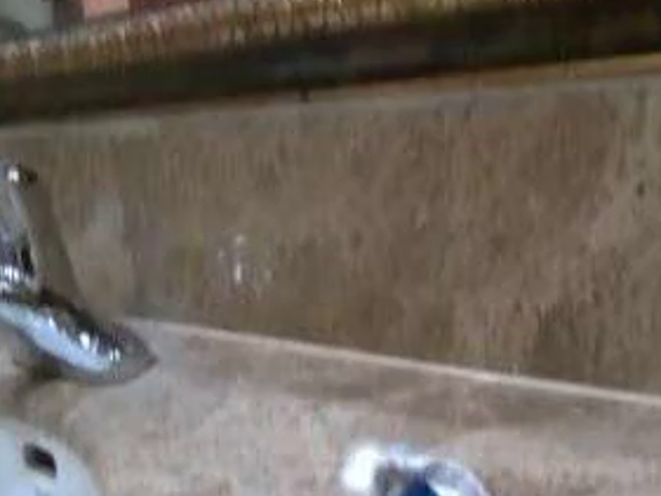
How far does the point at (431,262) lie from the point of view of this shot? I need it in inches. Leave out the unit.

17.9

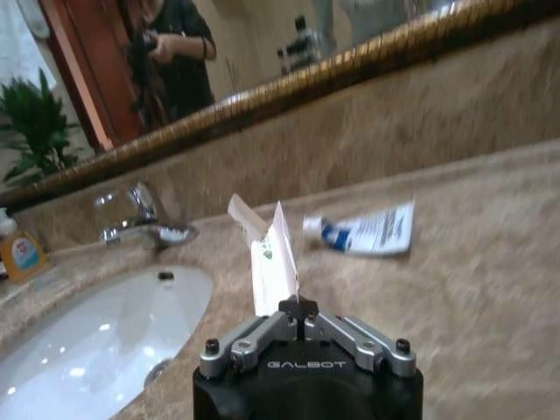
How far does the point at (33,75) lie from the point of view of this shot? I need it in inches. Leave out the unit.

50.5

